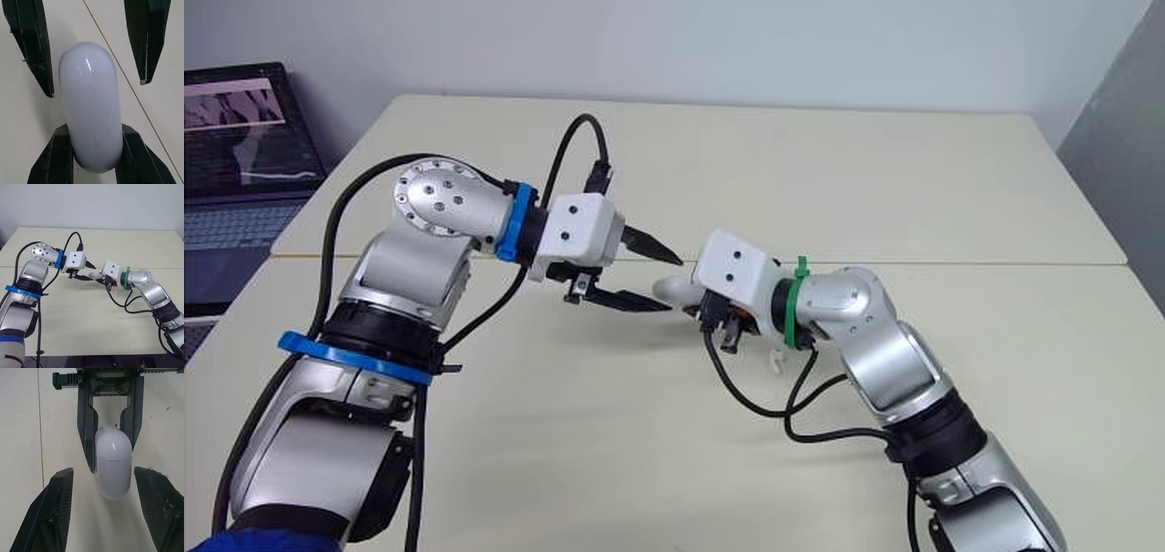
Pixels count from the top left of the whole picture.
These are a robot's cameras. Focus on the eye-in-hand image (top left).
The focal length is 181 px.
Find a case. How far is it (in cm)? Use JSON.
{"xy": [90, 109], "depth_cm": 6.5}
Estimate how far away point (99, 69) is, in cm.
6.4
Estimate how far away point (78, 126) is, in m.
0.068
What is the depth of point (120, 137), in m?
0.070
